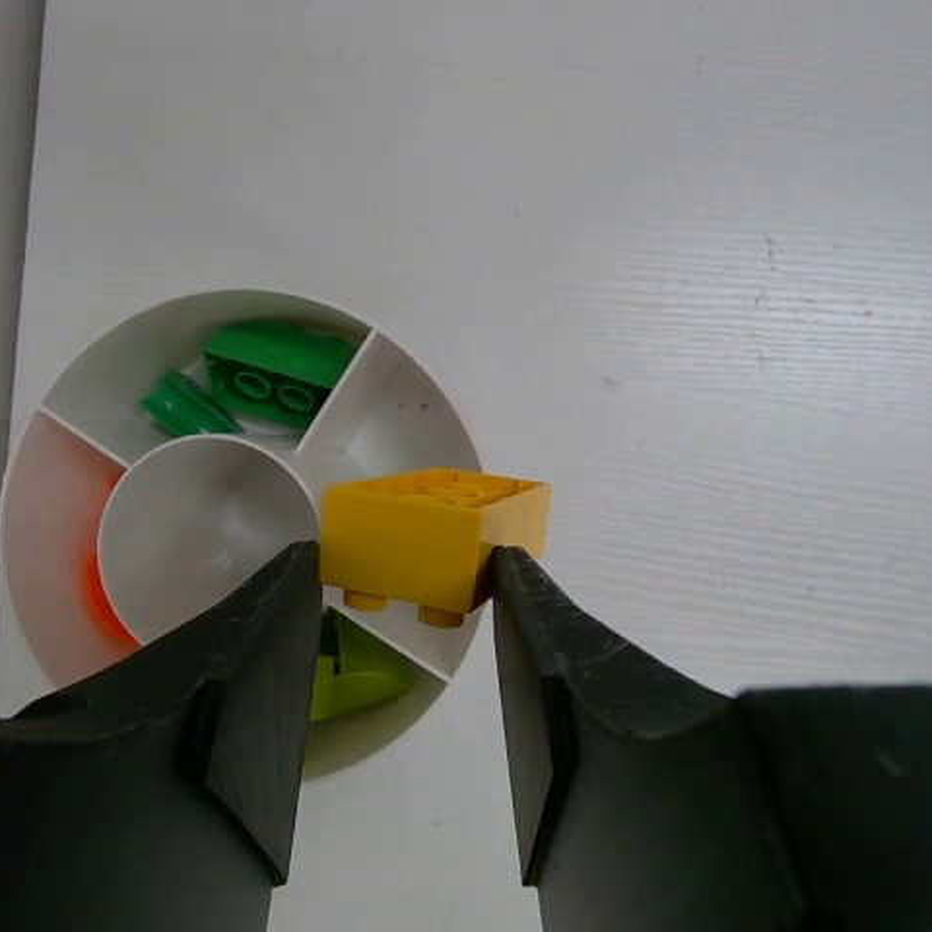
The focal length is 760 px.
Centering the tool tip on the yellow lego calls for a sideways translation of two millimetres to the right.
